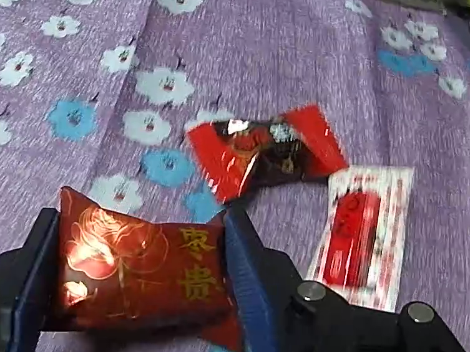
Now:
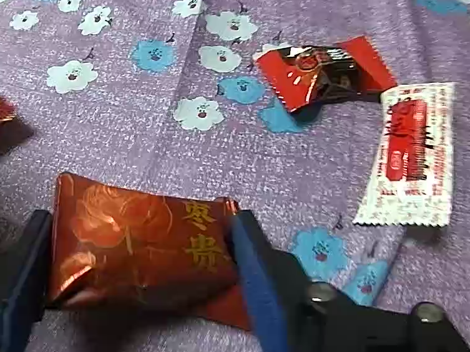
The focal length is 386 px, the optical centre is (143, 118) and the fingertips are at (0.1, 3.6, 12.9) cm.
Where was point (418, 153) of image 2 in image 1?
[363, 259]
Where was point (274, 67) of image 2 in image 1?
[208, 144]
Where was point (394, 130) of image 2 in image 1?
[339, 229]
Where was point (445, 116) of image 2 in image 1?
[399, 214]
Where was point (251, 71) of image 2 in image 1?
[181, 145]
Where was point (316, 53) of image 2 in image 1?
[257, 131]
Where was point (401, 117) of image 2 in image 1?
[348, 214]
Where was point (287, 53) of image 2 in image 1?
[224, 129]
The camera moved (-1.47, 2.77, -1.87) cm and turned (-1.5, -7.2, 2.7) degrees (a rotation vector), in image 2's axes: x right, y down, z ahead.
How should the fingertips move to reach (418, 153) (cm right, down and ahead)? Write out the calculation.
In image 1: (363, 259)
Lens distortion: too large to triangulate
Depth: about 11.8 cm
Right of the camera: about 10.4 cm
Down from the camera: about 1.3 cm
From the fingertips = (right, down, depth) - fingertips = (10.4, 1.3, 11.8) - (0.1, 3.6, 12.9) = (10.3, -2.3, -1.1) cm
Would the fingertips close on that exact spot? no
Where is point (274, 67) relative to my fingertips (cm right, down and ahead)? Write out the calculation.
In image 1: (208, 144)
Lens distortion: small
With the camera's turn undone = (208, 144) rotated by (1.5, 7.2, -2.7) degrees = (260, 130)
Disparity in y = 130 - 67 = 63 px
Pixels from centre = 130 - 118 = 12 px
Depth = (focal length * move down - pixels from centre * move ahead) / disparity = (386 * 2.77 - 12 * (-1.87)) / 63 = (1069.22 - (-22.44)) / 63 = 1091.66 / 63 = 17.3 cm
Right of the camera: about 6.2 cm
Down from the camera: about -2.4 cm
From the fingertips = (right, down, depth) - fingertips = (6.2, -2.4, 17.3) - (0.1, 3.6, 12.9) = (6.1, -6.0, 4.4) cm
Would the fingertips close on that exact spot? no
